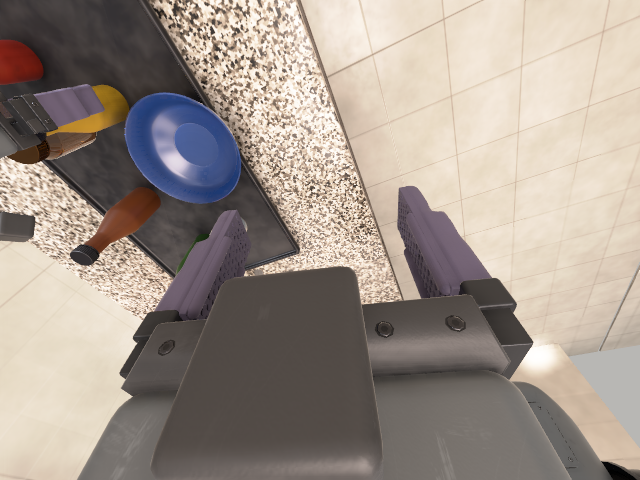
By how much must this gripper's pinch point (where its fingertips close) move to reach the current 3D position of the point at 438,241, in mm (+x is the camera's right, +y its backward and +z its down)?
(48, 54, 14)

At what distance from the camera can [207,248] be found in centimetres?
12.4

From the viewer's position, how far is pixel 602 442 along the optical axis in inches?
77.05

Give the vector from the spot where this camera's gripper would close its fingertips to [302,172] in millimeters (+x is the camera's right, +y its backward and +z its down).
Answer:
(-33, -336, -117)

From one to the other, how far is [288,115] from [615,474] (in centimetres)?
66.0

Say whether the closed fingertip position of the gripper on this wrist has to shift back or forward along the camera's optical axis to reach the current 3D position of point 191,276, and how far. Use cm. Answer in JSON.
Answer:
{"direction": "back", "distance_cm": 4.8}

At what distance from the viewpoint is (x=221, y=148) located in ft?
1.462

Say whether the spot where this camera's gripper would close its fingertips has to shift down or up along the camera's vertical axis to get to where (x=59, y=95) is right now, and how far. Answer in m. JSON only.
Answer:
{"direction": "up", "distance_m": 0.134}

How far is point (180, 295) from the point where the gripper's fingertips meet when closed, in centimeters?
8.6

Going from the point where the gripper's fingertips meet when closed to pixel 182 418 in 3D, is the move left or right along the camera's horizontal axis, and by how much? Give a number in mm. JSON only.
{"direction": "left", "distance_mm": 19}

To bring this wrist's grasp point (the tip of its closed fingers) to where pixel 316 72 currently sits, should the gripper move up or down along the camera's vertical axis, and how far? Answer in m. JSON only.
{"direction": "up", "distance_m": 0.245}

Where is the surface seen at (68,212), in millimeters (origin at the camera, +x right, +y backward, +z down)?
(-545, -552, -60)

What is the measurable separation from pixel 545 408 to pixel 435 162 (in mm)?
1285

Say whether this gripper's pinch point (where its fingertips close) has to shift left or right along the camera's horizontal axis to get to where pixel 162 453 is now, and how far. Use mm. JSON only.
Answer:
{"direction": "left", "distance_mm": 20}

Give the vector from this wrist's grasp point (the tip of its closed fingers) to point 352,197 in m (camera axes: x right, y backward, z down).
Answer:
(0.068, -0.369, -0.074)

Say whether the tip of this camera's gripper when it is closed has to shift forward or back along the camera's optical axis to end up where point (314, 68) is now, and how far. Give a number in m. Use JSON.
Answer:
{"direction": "forward", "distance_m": 0.233}

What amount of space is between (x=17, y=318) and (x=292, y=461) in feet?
7.442

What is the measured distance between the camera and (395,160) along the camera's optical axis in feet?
4.581

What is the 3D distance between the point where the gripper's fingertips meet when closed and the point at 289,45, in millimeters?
350

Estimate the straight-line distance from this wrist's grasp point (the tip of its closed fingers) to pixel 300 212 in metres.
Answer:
0.397
